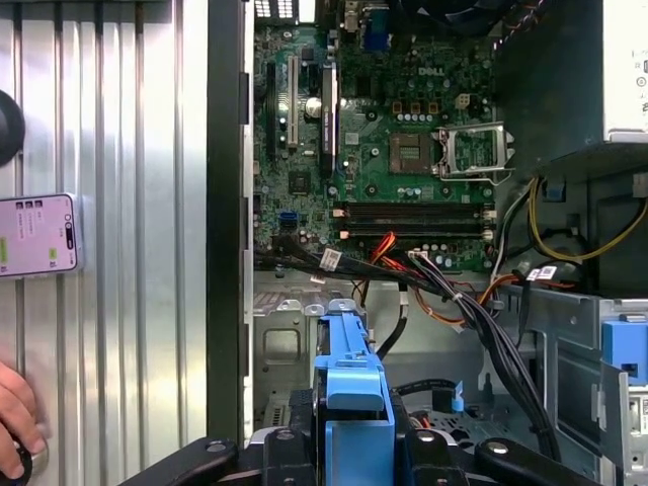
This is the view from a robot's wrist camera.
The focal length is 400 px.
Out of the point at (278, 466) and the motherboard at (385, 133), the one further from the camera is the motherboard at (385, 133).
The range from the camera to the point at (193, 343) is 40.2 cm.
Out of the point at (343, 456) and the point at (540, 280), closest to the camera is the point at (343, 456).
The camera depth at the point at (195, 143) is 40.5 cm.
The depth of the point at (541, 242) is 37.6 cm.
The distance separating the point at (278, 466) and the motherboard at (385, 133) is roughly 35.6 cm.
